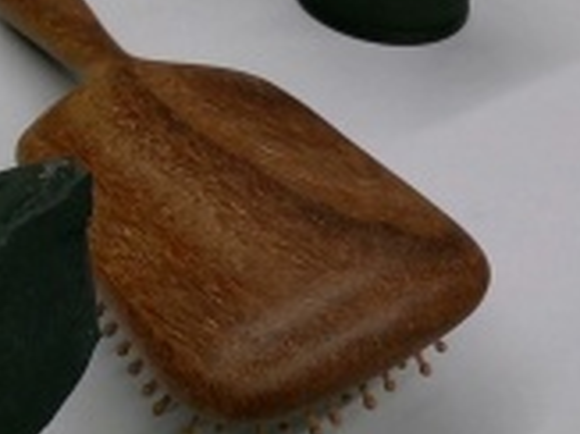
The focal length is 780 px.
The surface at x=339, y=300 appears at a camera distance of 16.6 cm.
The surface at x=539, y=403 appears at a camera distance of 21.1 cm.
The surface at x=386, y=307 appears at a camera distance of 16.6 cm.
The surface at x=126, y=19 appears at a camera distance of 32.6 cm.
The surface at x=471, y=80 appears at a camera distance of 31.9 cm.
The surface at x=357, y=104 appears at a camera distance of 30.0 cm.
